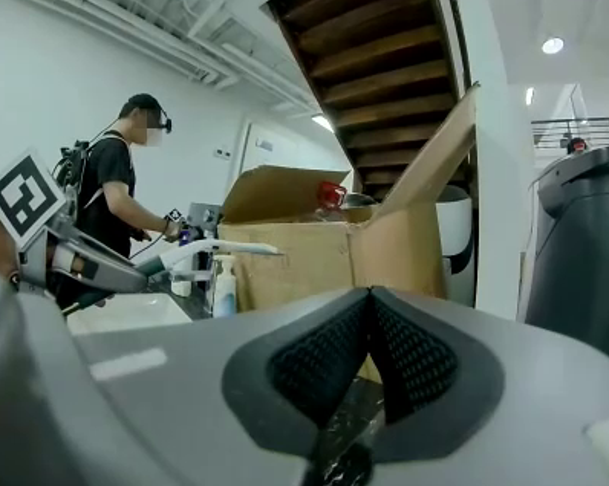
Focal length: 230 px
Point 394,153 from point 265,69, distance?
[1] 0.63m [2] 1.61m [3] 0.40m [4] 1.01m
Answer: 2
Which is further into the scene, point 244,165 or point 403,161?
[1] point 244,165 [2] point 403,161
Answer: 1
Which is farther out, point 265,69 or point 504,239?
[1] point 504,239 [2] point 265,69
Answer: 2
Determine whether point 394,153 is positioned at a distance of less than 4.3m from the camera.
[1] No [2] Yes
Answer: 2
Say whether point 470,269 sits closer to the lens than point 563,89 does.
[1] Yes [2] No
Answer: 1
